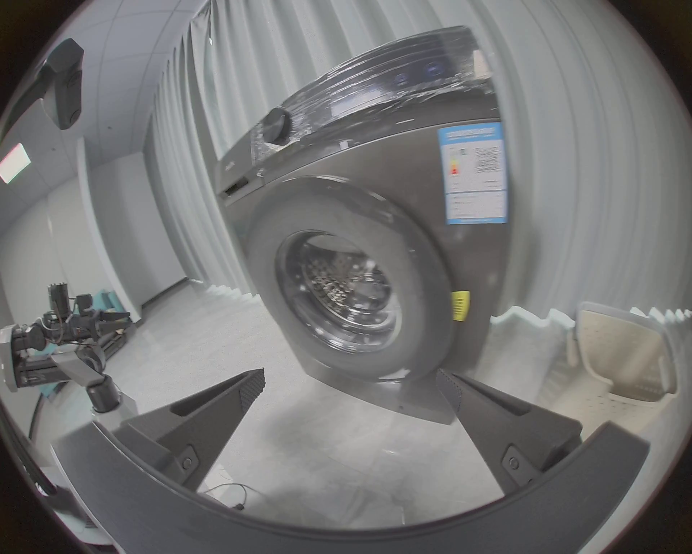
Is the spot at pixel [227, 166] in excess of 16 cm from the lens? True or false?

True.

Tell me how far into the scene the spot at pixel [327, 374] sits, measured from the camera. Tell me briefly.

Maybe 61.1 cm.

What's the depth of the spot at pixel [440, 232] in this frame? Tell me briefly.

21.9 cm from the camera.

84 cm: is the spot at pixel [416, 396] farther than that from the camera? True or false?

False.

